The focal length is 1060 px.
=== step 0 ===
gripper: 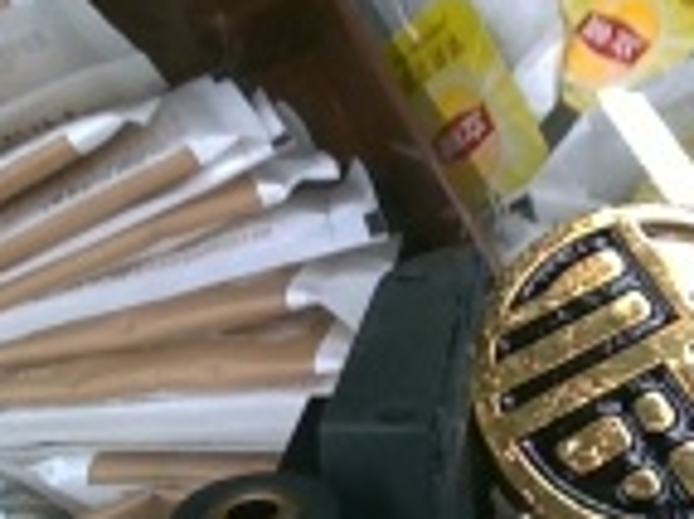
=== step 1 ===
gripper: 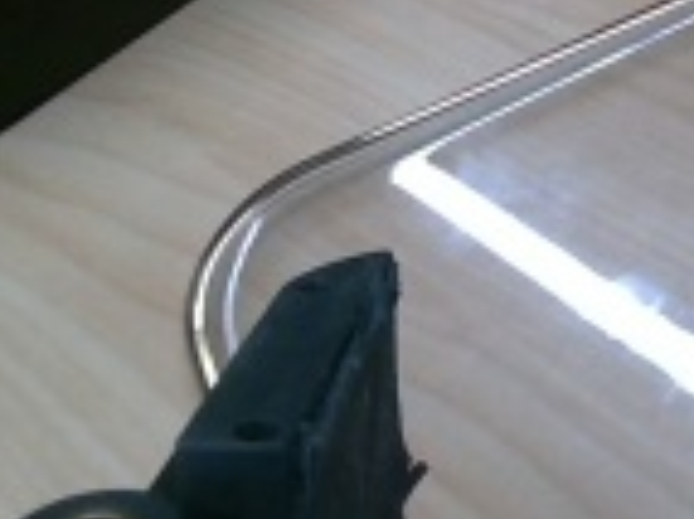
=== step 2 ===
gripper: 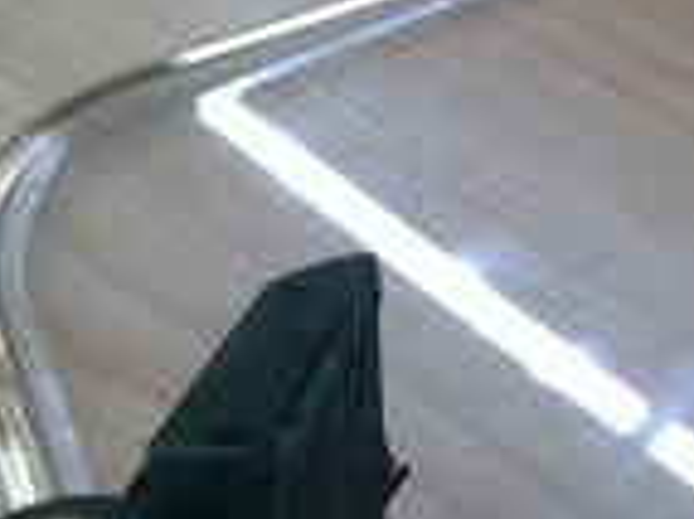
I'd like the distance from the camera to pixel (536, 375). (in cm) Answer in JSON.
{"estimate_cm": 17.6}
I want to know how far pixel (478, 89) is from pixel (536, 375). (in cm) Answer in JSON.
{"estimate_cm": 6.7}
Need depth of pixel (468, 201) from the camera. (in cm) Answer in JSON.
{"estimate_cm": 19.8}
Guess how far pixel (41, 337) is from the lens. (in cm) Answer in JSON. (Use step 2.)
{"estimate_cm": 19.4}
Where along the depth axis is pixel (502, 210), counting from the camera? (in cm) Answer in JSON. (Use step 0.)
{"estimate_cm": 15.0}
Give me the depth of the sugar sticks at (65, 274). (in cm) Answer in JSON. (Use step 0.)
{"estimate_cm": 16.1}
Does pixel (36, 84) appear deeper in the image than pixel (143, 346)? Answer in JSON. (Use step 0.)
{"estimate": true}
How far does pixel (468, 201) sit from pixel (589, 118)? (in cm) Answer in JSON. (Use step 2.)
{"estimate_cm": 3.1}
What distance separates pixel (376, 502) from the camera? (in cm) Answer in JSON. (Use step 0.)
{"estimate_cm": 7.1}
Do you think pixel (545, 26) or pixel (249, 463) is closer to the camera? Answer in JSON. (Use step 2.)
{"estimate": "pixel (249, 463)"}
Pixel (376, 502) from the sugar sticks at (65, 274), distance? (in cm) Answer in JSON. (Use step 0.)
{"estimate_cm": 10.0}
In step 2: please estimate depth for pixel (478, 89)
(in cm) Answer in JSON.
{"estimate_cm": 21.4}
